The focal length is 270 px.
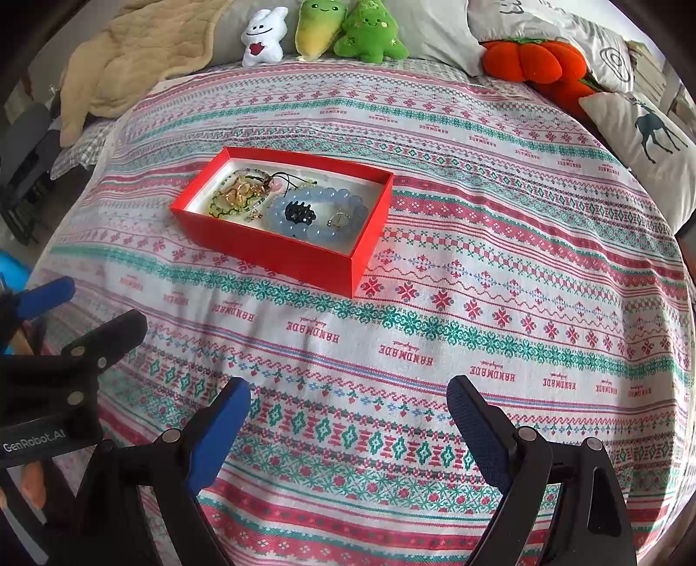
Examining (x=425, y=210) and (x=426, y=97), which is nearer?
(x=425, y=210)

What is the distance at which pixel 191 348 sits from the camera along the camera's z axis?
0.640 ft

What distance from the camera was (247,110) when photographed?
330 millimetres

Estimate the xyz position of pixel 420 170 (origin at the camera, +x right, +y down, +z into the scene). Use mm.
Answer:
(77, -145, 256)

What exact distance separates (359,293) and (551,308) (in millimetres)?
183

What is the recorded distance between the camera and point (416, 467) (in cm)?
15.4

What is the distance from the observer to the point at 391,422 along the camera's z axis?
0.171 metres

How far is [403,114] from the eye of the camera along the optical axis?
0.305m

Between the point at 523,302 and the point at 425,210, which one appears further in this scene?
the point at 425,210

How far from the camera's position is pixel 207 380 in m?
0.183

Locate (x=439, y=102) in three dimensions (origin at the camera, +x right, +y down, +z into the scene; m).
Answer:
(0.135, -0.303, 0.300)

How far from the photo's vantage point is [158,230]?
235mm

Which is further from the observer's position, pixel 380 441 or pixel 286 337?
pixel 286 337

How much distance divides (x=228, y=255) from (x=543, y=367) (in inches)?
11.75

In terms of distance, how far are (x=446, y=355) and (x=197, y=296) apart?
214 millimetres

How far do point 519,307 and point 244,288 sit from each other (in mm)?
236

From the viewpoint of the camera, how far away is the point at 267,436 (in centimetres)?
16.3
